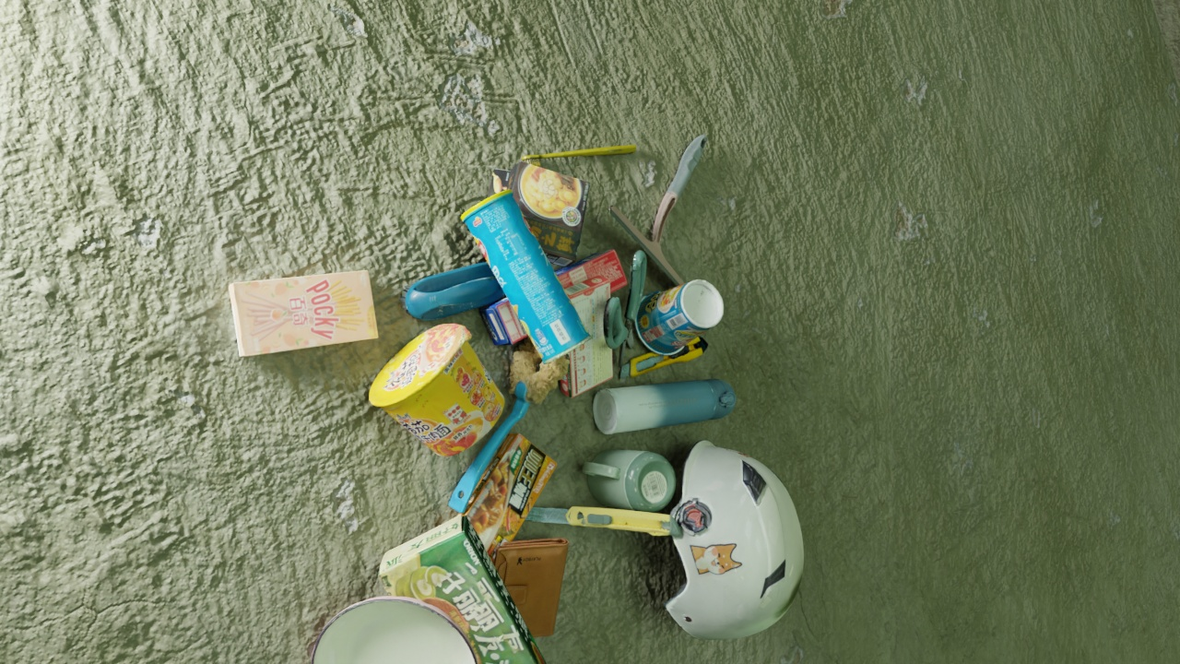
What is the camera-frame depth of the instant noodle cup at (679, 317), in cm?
121.0
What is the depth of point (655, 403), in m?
1.186
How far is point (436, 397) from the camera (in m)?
0.960
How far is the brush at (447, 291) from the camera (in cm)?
106.3
